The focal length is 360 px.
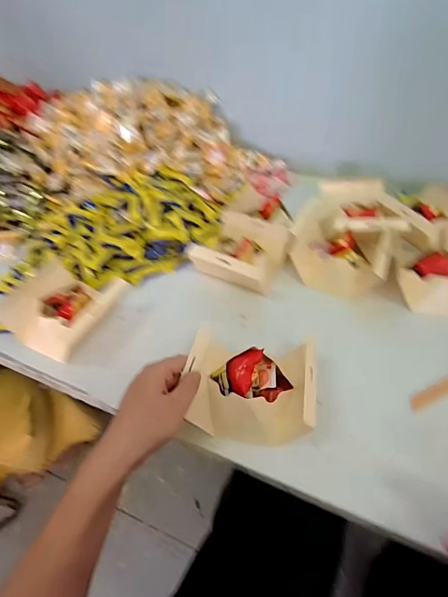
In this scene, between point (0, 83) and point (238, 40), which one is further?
point (238, 40)

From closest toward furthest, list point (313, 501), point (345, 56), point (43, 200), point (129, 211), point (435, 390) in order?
point (313, 501) → point (435, 390) → point (129, 211) → point (43, 200) → point (345, 56)

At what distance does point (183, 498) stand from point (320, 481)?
0.769 metres

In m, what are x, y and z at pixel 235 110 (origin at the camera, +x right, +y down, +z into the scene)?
(0.039, -0.658, 1.250)

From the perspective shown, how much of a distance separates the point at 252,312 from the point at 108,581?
88.8cm

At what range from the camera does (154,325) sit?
1.844ft

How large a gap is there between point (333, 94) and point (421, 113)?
0.889 feet

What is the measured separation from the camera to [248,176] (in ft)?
2.697

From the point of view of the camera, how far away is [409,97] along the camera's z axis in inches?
36.74

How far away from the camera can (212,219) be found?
725mm

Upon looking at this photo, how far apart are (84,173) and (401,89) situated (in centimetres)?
83.9

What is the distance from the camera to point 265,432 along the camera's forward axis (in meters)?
0.422

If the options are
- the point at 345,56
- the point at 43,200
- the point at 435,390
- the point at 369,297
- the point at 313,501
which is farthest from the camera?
the point at 345,56

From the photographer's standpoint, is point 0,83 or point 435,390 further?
point 0,83

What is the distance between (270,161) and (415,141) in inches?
17.02

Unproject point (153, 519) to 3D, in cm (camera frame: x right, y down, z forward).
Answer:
(-20.2, 63.6, 102.6)

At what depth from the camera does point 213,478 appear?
1043mm

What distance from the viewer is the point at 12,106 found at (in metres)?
1.010

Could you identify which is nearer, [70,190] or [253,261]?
[253,261]

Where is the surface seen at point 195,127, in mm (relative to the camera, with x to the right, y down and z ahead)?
(-61, -374, 779)

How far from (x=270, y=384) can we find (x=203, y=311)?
0.181 m

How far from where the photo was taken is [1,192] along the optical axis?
75.1 cm

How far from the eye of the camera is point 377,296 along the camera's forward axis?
0.575m
